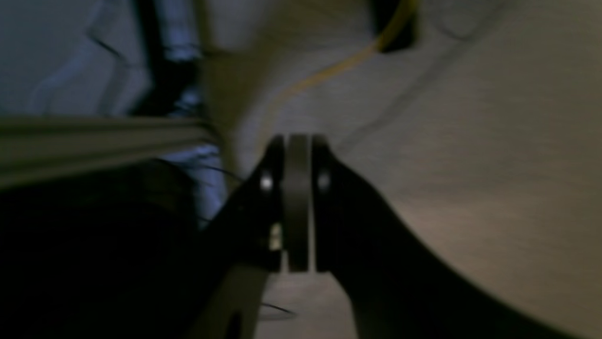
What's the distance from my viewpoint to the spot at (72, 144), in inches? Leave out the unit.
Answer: 14.1
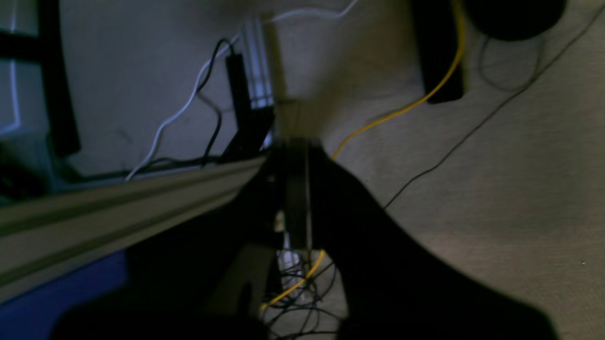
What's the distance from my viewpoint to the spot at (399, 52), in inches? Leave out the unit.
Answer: 27.5
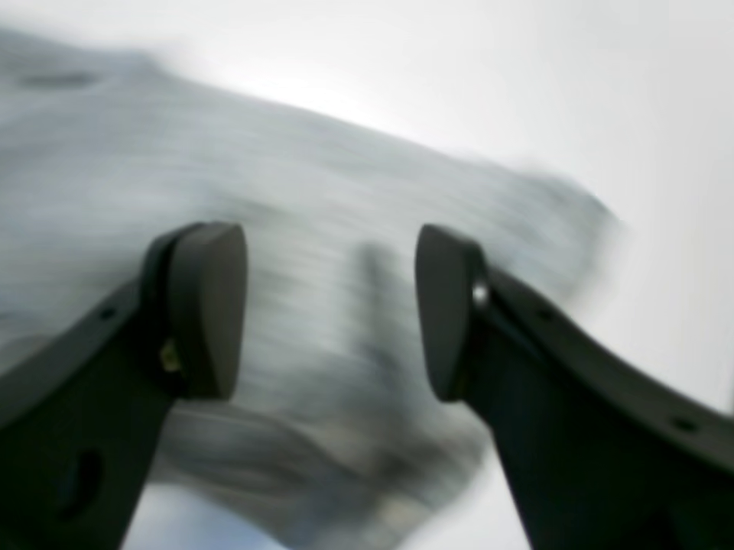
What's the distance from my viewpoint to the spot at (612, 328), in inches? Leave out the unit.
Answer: 9.1
